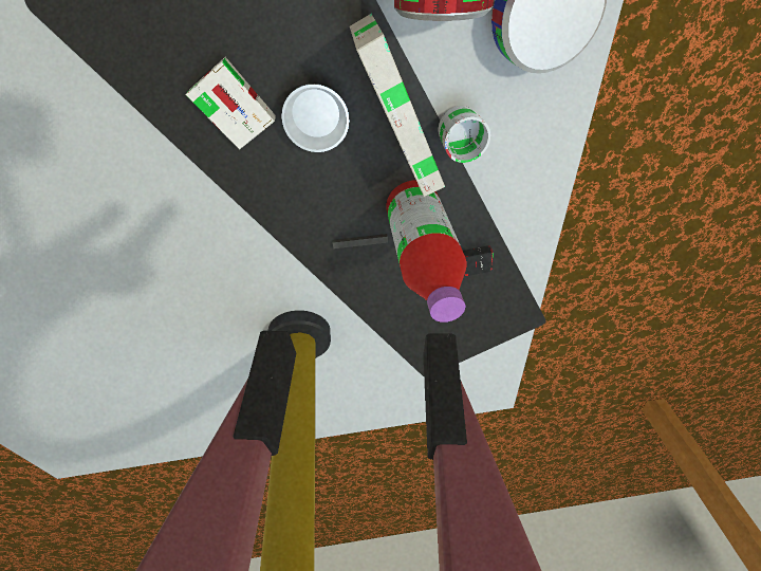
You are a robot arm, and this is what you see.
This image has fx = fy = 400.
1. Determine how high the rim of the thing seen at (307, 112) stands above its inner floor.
1.5 cm
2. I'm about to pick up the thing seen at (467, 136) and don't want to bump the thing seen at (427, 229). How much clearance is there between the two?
4.4 cm
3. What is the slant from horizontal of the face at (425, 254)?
63 deg
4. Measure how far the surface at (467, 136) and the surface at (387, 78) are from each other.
14.2 cm
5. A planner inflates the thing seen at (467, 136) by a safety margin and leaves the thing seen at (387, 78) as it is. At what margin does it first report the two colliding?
1.5 cm
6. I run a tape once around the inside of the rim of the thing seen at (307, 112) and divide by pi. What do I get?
5.6 cm
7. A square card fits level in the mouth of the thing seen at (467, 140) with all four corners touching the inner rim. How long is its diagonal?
3.9 cm
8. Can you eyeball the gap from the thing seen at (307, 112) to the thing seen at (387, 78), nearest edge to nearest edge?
3.1 cm
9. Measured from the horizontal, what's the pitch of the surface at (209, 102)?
0 deg
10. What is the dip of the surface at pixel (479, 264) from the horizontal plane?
0 deg
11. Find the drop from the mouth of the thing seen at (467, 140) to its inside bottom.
2.6 cm
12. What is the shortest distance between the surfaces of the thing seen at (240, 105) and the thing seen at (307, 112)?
0.8 cm
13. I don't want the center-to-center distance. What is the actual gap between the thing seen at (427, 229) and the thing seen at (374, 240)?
1.8 cm
